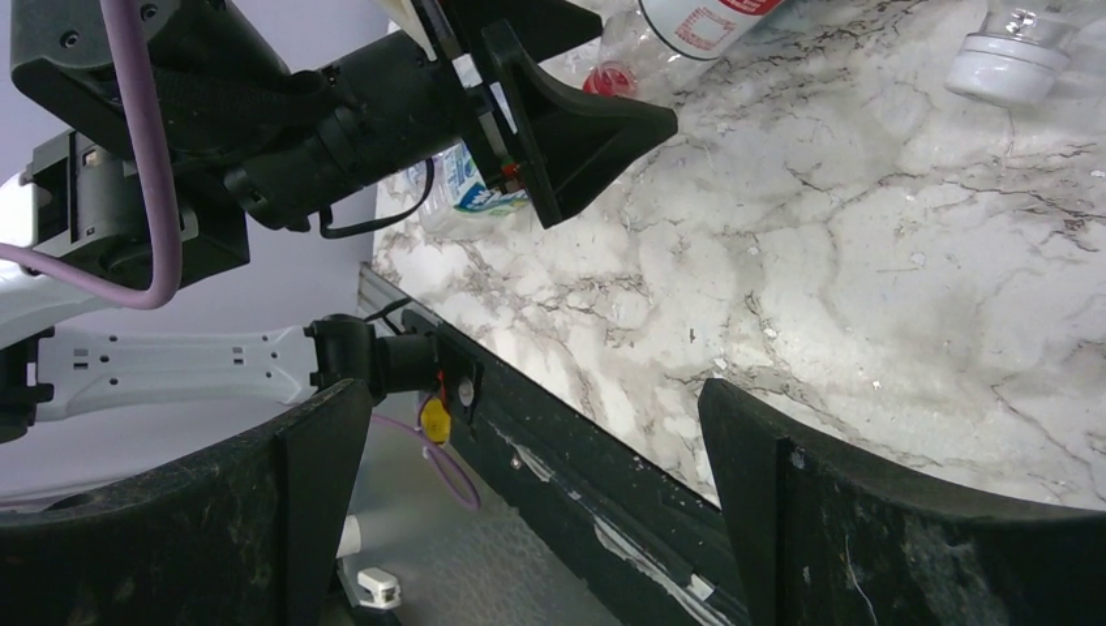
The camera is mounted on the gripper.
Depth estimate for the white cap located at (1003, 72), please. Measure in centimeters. I'd estimate 18.2 cm.
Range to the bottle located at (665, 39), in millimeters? The depth is 275 mm.
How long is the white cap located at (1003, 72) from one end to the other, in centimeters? I'd say 3.1 cm.
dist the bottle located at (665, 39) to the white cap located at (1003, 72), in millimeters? Just about 143 mm.
